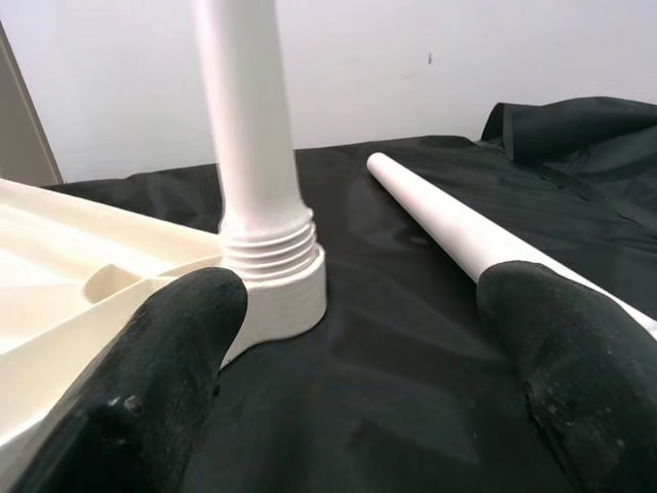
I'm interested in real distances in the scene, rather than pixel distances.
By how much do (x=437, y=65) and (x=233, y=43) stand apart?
15.55 inches

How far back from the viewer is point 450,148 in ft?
1.72

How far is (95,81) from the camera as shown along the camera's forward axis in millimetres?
473

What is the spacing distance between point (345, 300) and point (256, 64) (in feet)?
0.44

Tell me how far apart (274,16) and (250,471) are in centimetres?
16.9

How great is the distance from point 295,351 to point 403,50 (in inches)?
16.02

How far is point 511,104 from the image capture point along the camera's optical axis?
484mm

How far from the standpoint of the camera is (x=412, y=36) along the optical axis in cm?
47.7

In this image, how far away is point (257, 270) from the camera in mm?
186

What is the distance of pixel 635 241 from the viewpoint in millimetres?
287

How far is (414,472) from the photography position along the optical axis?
13.8cm

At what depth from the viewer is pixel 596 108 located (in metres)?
0.40

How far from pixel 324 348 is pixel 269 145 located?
0.10m

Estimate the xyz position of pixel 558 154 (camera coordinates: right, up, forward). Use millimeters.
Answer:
(241, 90, 430)

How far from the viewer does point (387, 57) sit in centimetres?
48.5

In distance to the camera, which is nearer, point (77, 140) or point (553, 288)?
point (553, 288)

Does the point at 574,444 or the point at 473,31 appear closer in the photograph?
the point at 574,444

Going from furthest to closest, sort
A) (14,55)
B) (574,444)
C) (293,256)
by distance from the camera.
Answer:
(14,55) → (293,256) → (574,444)

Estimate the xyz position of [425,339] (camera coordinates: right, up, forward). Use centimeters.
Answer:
(4.7, -4.8, 20.2)

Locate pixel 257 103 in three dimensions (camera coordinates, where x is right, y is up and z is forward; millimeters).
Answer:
(-28, 54, 164)

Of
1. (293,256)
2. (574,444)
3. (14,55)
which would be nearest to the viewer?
(574,444)

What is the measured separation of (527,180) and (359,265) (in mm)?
240
